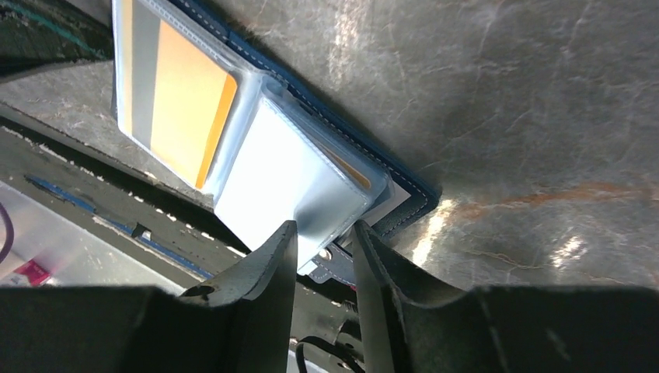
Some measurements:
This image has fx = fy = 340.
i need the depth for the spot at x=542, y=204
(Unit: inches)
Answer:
4.5 in
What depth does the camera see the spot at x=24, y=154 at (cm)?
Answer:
31.1 cm
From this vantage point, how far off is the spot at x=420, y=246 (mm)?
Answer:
152 mm
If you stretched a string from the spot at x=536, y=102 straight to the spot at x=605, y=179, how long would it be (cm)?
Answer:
3.2 cm
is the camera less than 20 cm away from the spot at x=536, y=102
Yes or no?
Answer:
yes
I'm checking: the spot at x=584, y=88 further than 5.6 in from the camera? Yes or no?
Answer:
no
